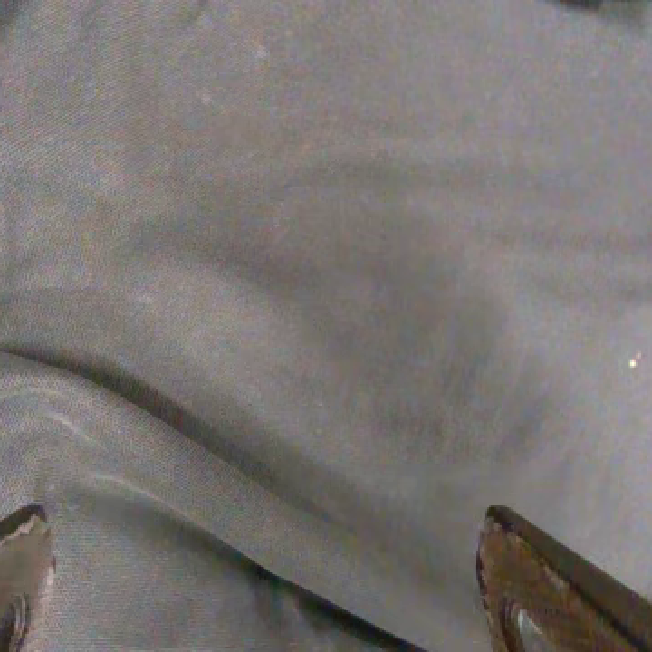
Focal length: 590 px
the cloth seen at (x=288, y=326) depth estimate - 19.8 centimetres.
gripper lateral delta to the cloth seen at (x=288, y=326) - 0.7 centimetres right.
